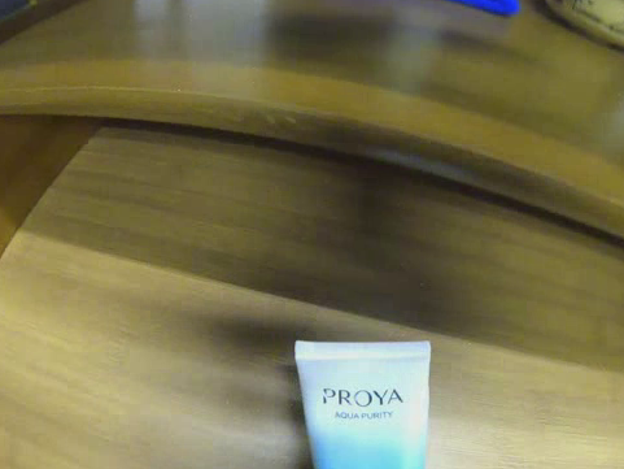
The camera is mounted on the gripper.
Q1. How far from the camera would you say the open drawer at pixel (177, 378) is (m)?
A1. 0.175 metres.

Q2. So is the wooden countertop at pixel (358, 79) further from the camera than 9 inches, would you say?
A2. No.

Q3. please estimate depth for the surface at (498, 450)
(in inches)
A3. 6.2 inches.

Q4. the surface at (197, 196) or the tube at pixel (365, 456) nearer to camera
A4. The tube at pixel (365, 456).

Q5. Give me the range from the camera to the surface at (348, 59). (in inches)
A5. 5.7 inches.

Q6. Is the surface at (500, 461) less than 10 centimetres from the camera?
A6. No.

